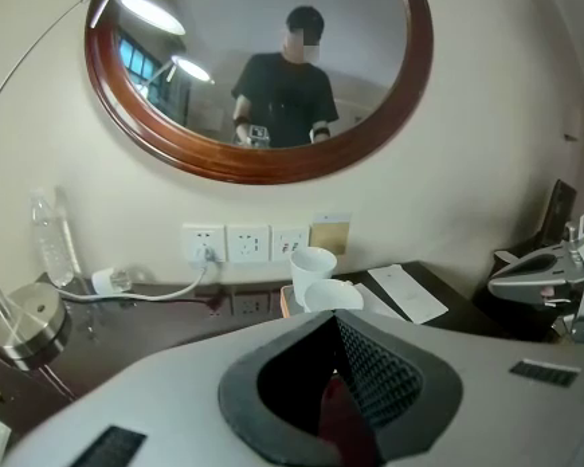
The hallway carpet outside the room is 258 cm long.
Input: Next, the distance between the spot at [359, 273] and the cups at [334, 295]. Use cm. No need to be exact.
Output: 27 cm
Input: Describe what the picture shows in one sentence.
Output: A wide-angle view over a grey gripper with a dark opening shows a dark desk with white cups, a clear bottle and a lamp, below wall sockets and a wood-framed mirror reflecting a person in a black T-shirt.
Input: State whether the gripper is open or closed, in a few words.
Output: It's hard to tell
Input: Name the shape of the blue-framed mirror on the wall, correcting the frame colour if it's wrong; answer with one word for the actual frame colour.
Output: Brown
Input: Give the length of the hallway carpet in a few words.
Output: 258 cm
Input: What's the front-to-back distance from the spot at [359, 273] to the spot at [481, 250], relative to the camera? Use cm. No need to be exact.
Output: 18 cm
